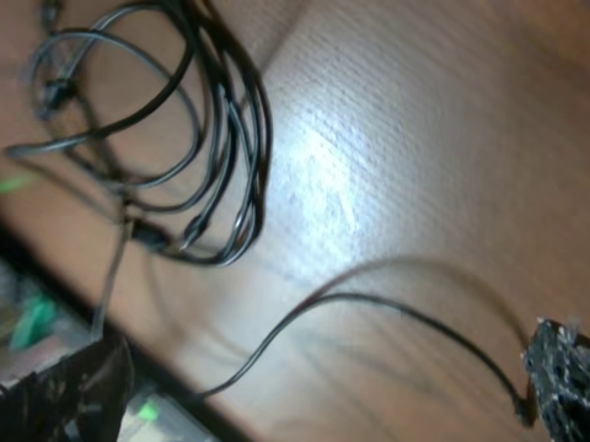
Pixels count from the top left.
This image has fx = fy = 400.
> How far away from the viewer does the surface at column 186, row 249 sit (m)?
0.295 metres
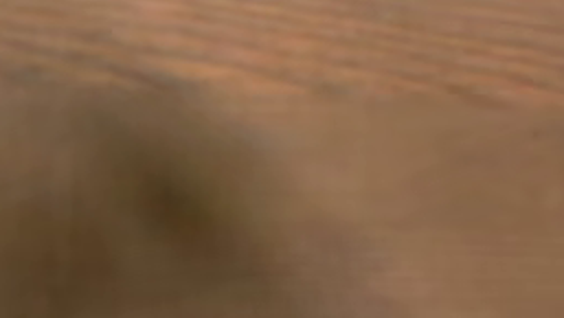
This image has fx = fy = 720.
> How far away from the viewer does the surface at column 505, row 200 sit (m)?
0.379 metres
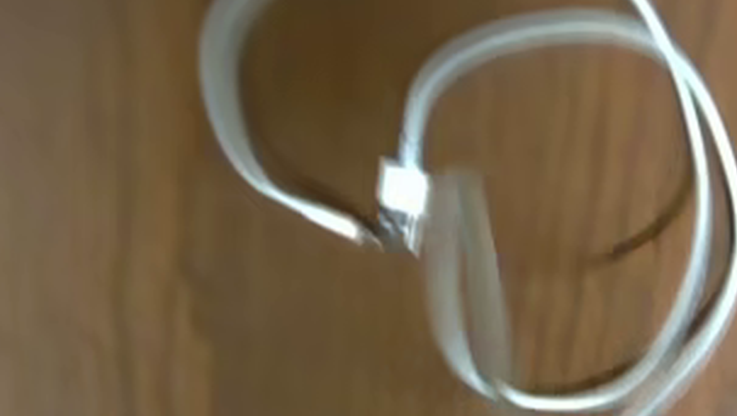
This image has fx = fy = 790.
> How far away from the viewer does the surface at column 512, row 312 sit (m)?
0.246 metres
